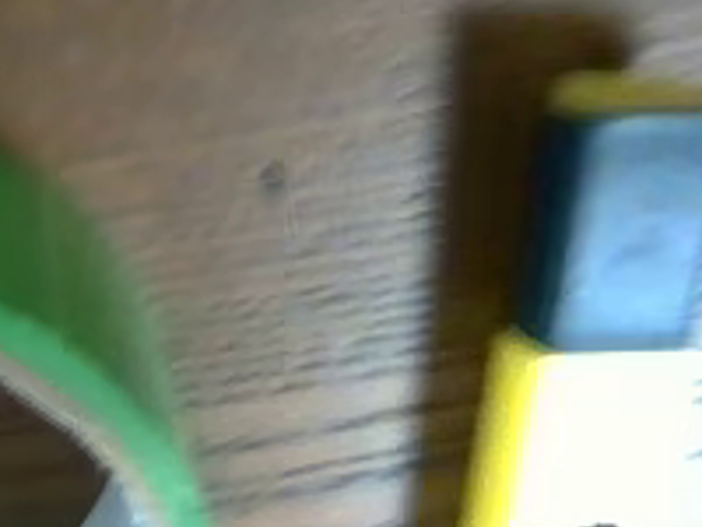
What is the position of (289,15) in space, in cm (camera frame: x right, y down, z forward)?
(-0.8, -3.3, 15.3)

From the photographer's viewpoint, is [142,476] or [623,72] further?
[623,72]

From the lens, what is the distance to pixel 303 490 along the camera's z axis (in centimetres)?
18.3

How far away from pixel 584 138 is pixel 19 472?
92 mm

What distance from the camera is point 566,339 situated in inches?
6.41

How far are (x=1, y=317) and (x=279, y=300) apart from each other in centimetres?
6.6

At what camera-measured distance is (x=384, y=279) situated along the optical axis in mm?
172

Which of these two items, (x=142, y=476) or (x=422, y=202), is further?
(x=422, y=202)

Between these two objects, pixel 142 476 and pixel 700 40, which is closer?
pixel 142 476

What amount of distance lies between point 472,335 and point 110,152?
6.1cm

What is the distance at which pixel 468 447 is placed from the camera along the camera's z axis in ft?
0.61

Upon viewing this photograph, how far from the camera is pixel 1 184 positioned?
14.0 cm

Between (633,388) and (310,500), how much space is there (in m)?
0.05

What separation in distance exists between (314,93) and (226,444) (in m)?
0.06

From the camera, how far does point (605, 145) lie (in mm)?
153

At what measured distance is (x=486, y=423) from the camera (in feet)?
0.59

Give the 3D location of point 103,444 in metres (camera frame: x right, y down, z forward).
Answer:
(-0.025, 0.018, 0.114)

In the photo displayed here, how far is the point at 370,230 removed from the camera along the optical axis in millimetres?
168

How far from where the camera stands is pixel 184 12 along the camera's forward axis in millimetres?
148

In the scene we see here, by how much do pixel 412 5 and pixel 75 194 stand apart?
52 millimetres

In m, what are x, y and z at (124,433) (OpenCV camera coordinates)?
(-0.023, 0.017, 0.113)
